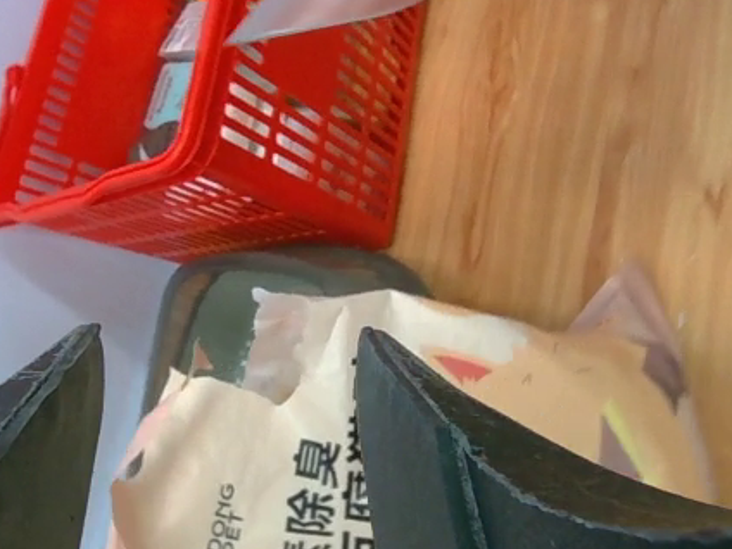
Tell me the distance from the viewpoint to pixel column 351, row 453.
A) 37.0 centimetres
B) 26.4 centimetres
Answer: A
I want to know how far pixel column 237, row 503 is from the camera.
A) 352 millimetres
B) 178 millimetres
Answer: A
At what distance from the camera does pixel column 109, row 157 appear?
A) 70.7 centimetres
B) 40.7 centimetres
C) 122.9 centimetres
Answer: A
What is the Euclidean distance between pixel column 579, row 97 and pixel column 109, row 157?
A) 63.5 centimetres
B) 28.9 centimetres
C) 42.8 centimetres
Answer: C
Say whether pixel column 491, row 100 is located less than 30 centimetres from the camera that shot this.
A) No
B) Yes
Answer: A
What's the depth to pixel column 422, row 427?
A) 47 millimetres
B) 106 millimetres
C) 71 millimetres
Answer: B
